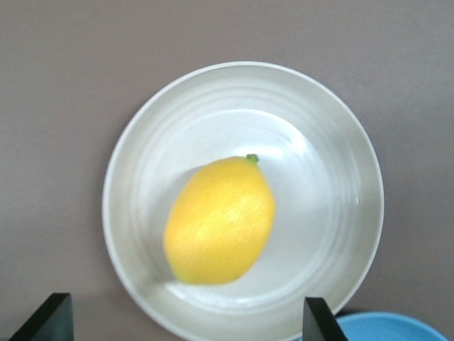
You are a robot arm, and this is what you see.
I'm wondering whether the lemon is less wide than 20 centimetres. Yes
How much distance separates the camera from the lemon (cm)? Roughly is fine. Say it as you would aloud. Twenty-two centimetres
